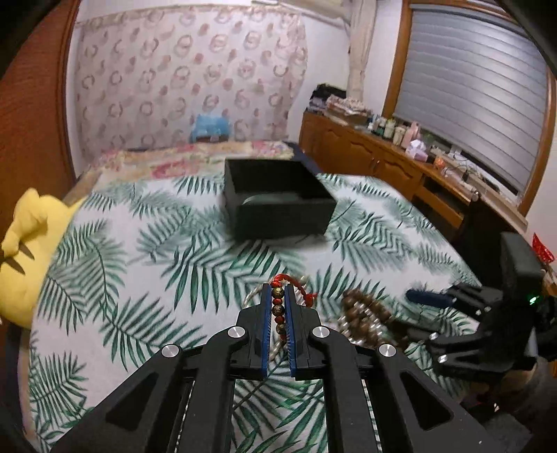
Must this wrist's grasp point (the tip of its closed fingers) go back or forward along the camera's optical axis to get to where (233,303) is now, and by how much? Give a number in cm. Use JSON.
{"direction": "forward", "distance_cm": 6.5}

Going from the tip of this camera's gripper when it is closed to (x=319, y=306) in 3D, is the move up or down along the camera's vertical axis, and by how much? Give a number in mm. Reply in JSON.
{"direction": "down", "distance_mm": 36}

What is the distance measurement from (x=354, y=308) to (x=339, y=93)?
226.1 centimetres

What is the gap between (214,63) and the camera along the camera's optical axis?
1.420 meters

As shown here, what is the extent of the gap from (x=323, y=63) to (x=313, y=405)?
101.56 inches

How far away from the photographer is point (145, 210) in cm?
27.5

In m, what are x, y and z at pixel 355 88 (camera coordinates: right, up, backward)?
(0.778, 1.491, -1.677)

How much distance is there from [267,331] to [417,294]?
0.686ft

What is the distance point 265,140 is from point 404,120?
141.6 cm

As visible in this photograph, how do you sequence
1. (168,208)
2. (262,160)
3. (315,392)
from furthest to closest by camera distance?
1. (262,160)
2. (168,208)
3. (315,392)

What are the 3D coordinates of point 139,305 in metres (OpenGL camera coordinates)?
(-0.136, -0.067, -0.170)

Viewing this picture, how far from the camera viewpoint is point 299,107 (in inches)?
79.44

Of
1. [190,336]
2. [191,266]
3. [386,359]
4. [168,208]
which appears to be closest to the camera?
[386,359]

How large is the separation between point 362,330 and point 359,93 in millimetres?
2293

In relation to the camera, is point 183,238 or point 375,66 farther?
point 375,66

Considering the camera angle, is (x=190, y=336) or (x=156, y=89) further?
(x=156, y=89)

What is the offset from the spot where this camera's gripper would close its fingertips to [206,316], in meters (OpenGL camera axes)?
(-0.066, -0.038, -0.049)

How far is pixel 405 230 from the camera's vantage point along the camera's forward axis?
1.143 feet

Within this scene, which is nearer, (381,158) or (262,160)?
(262,160)

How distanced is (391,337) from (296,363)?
179mm

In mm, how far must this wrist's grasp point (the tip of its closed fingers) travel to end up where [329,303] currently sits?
105

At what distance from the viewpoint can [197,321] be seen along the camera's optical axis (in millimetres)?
174

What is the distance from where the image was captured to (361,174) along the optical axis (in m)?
1.530

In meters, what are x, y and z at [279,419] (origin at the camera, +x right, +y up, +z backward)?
(0.001, -0.141, -0.121)

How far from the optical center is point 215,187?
34.5cm

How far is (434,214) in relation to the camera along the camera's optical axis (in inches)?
44.66

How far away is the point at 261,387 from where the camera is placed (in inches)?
5.53
